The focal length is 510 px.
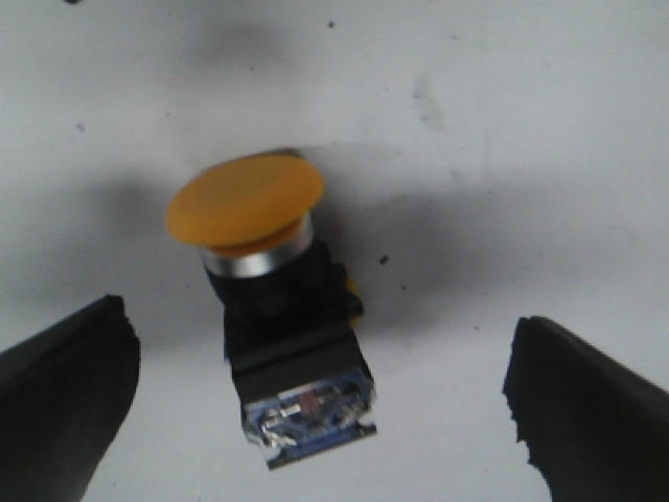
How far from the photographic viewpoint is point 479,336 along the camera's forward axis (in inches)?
6.97

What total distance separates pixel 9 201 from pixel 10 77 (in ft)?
0.102

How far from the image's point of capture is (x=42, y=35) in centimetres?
12.1

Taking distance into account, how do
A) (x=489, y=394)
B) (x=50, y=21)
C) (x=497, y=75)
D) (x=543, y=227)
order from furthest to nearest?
(x=489, y=394) → (x=543, y=227) → (x=497, y=75) → (x=50, y=21)

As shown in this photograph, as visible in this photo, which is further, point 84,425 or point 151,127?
point 151,127

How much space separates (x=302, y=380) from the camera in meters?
0.131

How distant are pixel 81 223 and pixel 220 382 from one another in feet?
0.211

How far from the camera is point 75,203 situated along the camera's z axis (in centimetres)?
13.6

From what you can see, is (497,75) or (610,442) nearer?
(610,442)

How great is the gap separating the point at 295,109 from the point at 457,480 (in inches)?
6.07

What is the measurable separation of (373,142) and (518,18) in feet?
0.169

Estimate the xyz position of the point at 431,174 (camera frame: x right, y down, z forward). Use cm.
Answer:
(2.8, -1.6, 15.2)

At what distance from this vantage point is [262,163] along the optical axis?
0.430 ft

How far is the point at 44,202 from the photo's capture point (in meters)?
0.134

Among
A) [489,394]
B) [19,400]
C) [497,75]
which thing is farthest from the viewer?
[489,394]

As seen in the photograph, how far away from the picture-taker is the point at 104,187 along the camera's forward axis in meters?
0.136

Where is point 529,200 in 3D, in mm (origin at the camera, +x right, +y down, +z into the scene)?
(61, -9, 162)

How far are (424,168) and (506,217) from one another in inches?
1.29

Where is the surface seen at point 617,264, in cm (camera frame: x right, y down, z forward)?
(9.7, 1.2, 17.7)

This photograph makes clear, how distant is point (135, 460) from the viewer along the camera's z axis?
16.7 cm

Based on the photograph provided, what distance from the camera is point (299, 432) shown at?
139mm

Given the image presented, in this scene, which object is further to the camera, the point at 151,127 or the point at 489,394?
the point at 489,394

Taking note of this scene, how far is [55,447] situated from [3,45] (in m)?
0.095
